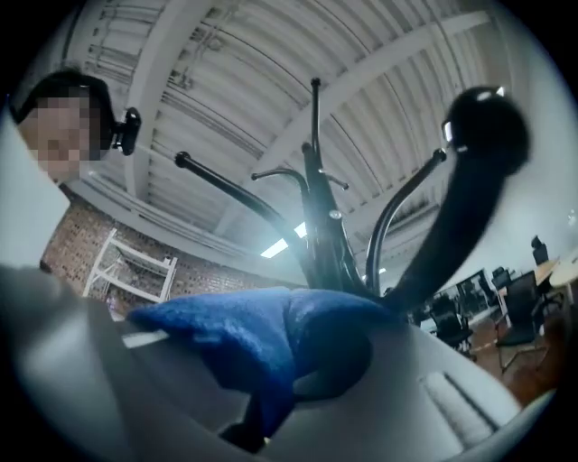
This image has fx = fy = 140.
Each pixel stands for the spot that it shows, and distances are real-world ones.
distance the spot at x=312, y=221 to the spot at x=343, y=196: 2.16 m.
depth at the spot at x=279, y=248: 2.09 m.
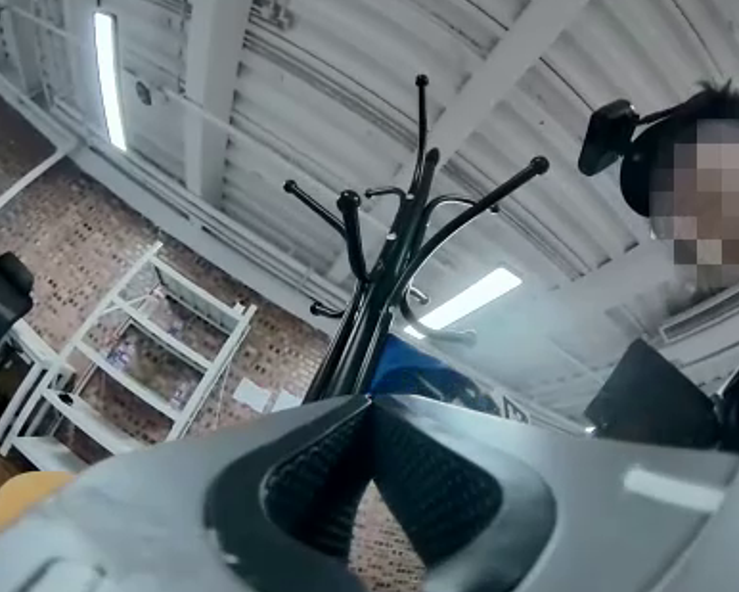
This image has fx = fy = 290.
distance the coat rack located at x=385, y=255 to the spot at x=368, y=156: 1.88 m.
depth at the spot at x=368, y=156: 1.96 m.
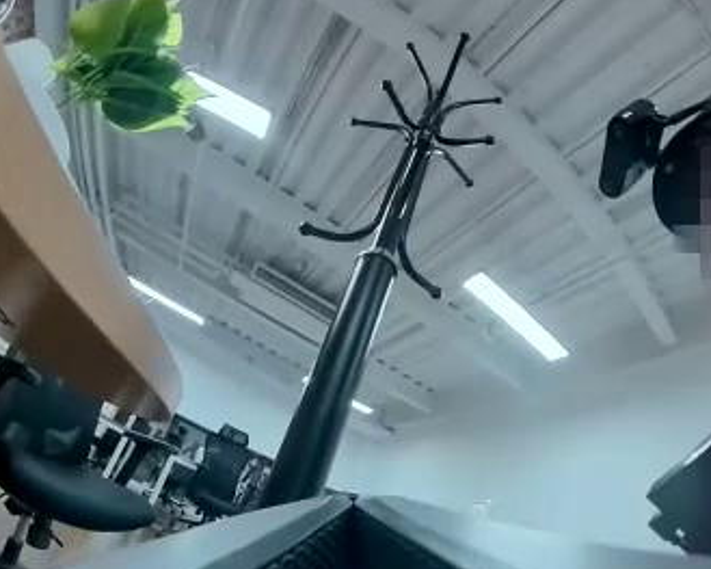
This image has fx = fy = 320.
distance the pole located at x=357, y=332 to the spot at x=167, y=284: 5.39 m.
depth at the spot at x=515, y=306: 2.27 m.
